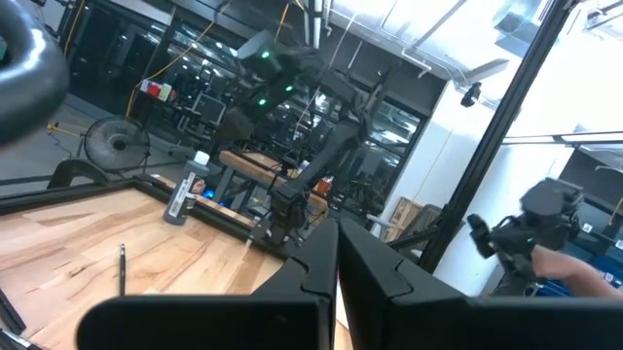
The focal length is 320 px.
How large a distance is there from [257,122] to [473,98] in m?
3.947

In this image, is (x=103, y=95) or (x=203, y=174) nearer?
(x=203, y=174)

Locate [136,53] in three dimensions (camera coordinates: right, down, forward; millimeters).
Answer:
(-2319, -1634, 4102)

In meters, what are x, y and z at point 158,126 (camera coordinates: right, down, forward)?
(-2.011, -0.666, 4.065)

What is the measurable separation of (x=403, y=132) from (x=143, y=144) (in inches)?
126.32

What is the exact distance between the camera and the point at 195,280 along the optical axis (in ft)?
1.677

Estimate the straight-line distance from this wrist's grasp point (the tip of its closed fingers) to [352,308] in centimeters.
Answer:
2.9

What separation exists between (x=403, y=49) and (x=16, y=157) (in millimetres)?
4186

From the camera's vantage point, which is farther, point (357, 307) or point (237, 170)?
point (237, 170)

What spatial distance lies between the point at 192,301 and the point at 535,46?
923 millimetres

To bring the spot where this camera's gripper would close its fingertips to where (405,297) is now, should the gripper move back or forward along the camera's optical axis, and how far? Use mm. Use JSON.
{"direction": "back", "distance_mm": 53}

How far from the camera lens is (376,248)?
80mm

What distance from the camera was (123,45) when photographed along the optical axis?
13.416 feet

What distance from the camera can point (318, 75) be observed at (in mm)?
652

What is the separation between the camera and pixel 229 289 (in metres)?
0.532

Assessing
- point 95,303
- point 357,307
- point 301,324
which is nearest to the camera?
point 301,324

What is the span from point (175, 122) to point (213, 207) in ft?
11.942

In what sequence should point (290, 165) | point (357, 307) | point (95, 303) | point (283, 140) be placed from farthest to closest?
point (283, 140) → point (290, 165) → point (95, 303) → point (357, 307)

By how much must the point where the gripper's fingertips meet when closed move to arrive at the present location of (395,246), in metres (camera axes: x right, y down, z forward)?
(0.191, 0.148, 0.663)

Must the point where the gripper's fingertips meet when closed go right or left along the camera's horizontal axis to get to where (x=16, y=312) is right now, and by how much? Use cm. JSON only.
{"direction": "left", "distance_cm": 30.2}

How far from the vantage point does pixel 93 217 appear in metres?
0.547

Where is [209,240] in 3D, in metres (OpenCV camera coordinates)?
(-0.224, 0.135, 0.679)

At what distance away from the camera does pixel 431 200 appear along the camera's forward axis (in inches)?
166.26

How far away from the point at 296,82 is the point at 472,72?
3.909 metres

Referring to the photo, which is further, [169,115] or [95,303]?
[169,115]

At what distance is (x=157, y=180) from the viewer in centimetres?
83.4

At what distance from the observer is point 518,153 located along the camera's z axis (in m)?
3.587
